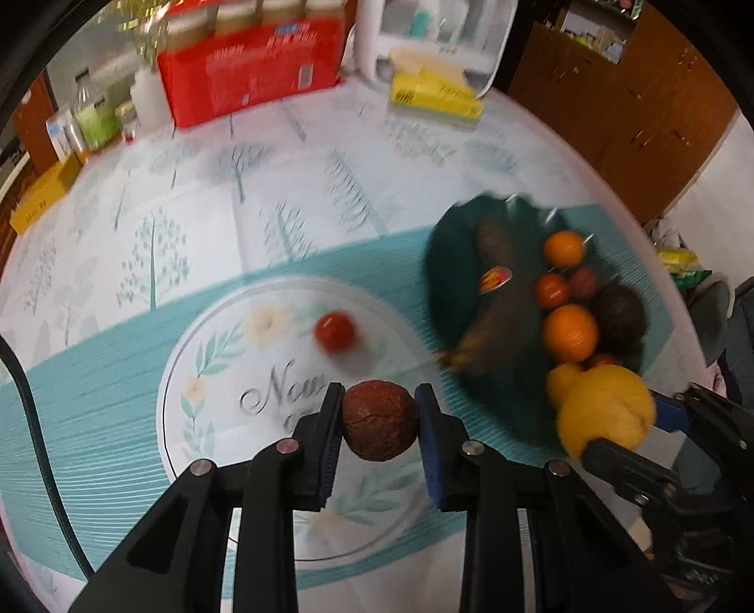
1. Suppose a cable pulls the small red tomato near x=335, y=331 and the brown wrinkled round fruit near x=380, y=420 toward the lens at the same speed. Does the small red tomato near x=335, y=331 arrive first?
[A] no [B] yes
A
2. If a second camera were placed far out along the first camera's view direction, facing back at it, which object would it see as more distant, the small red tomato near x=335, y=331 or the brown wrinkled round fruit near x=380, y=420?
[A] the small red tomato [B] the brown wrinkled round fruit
B
